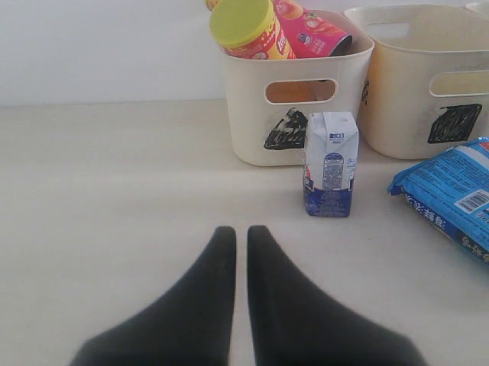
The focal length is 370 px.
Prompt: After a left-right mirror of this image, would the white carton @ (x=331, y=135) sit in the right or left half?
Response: Left

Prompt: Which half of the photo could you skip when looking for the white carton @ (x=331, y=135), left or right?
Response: Left

